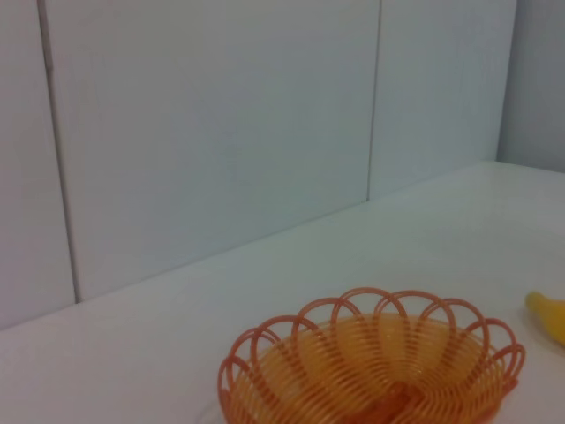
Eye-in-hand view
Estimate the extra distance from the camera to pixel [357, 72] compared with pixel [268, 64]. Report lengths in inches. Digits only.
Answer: 3.6
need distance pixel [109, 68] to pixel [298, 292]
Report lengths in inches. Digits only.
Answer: 9.1
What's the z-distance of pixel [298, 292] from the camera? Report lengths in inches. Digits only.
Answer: 17.9
